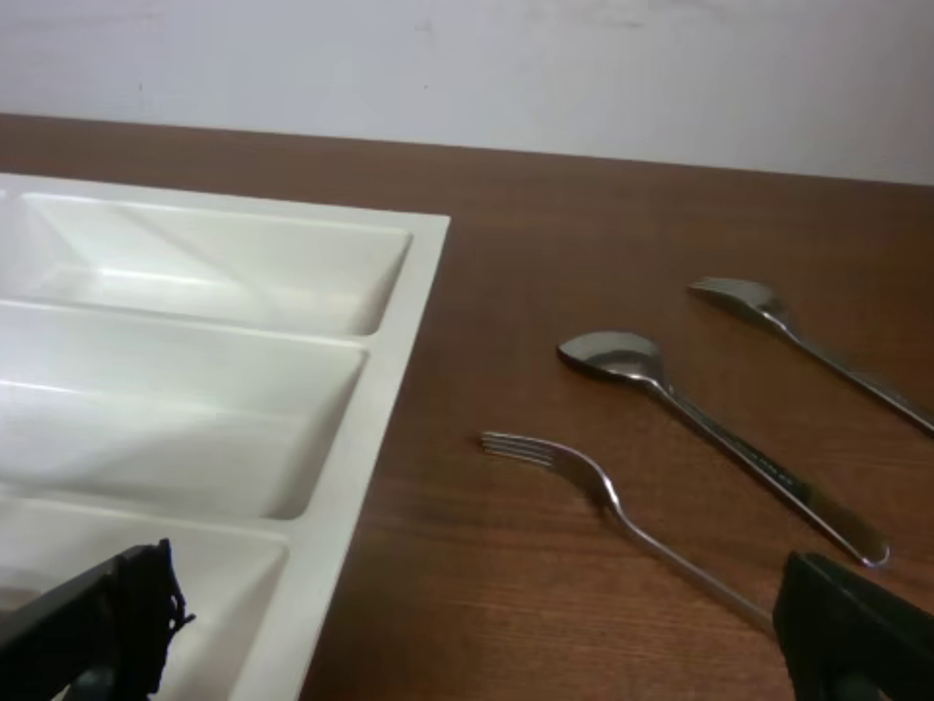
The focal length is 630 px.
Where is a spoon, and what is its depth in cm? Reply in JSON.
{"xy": [608, 353], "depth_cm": 35.6}
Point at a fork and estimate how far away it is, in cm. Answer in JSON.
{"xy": [746, 298], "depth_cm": 39.9}
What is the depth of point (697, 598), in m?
0.255
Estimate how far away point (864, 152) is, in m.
0.561
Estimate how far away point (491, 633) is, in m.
0.241
